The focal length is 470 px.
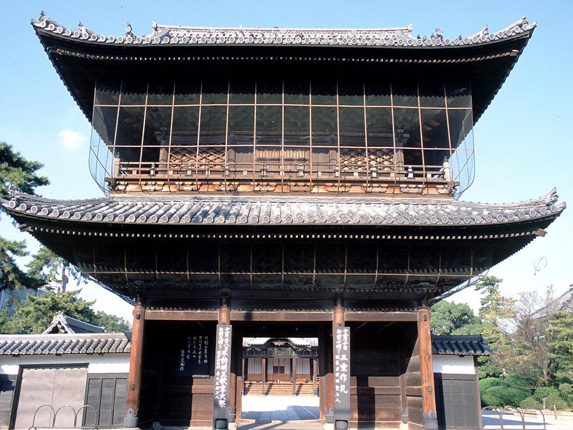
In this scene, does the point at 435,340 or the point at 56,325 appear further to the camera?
the point at 56,325

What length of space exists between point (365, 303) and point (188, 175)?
23.1ft

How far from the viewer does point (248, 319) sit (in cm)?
1373

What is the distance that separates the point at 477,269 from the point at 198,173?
364 inches

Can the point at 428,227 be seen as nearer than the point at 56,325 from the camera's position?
Yes

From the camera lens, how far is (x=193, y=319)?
13656 millimetres

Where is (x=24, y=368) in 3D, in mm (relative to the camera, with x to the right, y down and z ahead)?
(-8965, 5229, 16078)

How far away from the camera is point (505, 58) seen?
15.1 meters

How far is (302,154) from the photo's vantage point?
1689 cm

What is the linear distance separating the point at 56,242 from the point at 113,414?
18.6ft

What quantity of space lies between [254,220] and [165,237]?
2508 mm

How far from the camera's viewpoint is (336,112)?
635 inches

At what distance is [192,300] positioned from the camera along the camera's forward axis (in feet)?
45.3

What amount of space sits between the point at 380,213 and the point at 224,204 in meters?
4.67

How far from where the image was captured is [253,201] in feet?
48.4

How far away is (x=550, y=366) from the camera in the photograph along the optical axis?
34406 mm

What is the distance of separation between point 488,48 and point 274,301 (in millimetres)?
10338

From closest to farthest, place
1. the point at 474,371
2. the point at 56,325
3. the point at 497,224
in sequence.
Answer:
the point at 497,224
the point at 474,371
the point at 56,325

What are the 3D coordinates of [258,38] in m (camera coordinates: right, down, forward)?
(-0.89, -5.65, 15.07)

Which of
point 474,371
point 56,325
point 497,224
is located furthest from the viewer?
point 56,325

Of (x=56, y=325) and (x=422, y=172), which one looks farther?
(x=56, y=325)

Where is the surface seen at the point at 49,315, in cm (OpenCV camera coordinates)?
(-2094, 888, 4156)

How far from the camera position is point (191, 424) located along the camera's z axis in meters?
15.4
